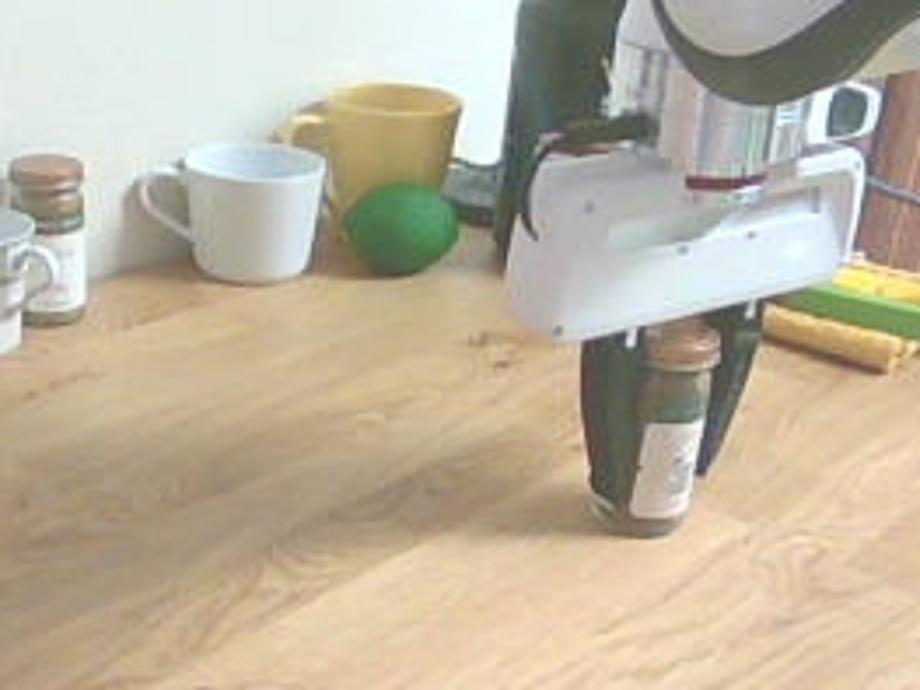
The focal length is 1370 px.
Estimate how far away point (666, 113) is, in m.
0.60
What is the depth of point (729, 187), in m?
0.61
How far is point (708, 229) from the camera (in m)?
0.63
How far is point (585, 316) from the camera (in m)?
0.61
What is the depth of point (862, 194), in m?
0.67
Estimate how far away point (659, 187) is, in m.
0.61
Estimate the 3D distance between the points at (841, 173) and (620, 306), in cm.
14.0
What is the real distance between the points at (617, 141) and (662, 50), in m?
0.04
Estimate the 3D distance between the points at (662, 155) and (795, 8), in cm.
15.6
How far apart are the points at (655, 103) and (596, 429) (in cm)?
16.4
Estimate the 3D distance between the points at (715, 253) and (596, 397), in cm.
8.8
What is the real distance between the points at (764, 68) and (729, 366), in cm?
25.0
